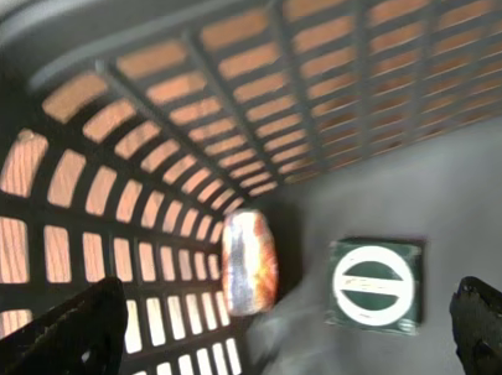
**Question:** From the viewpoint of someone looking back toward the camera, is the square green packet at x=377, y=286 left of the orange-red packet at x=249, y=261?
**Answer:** yes

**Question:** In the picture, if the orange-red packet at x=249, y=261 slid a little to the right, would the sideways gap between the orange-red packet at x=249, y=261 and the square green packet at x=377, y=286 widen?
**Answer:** no

